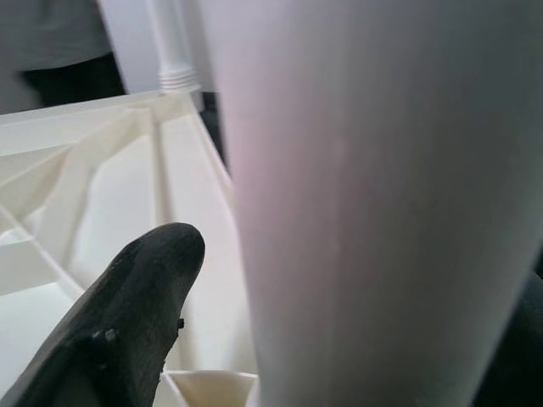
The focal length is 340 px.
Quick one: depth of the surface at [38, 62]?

88.9 cm

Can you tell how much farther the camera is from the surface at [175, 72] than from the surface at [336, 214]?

36.8 cm

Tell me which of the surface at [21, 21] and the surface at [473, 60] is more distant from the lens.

the surface at [21, 21]

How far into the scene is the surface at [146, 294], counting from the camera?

6.5 cm

